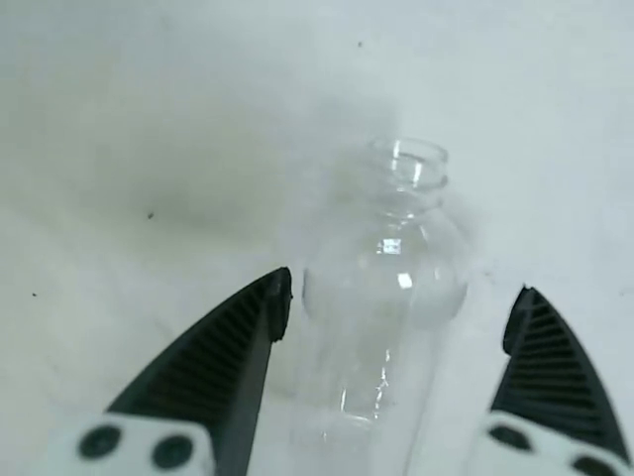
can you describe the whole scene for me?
a transparent bottle without a cap is on a pale, whitish surface with a few tiny dark specks. two black ridged gripper fingers on white mounts reach in from the bottom, one on either side of the bottle.
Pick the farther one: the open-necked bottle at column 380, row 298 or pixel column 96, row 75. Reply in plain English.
It would be the open-necked bottle at column 380, row 298.
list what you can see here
clear bottle, two black ridged gripper fingers, pale surface with dark specks
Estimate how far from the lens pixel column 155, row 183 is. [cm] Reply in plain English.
The depth is 13.8 cm.
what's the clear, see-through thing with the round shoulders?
it's an empty-looking clear bottle with no cap on it.
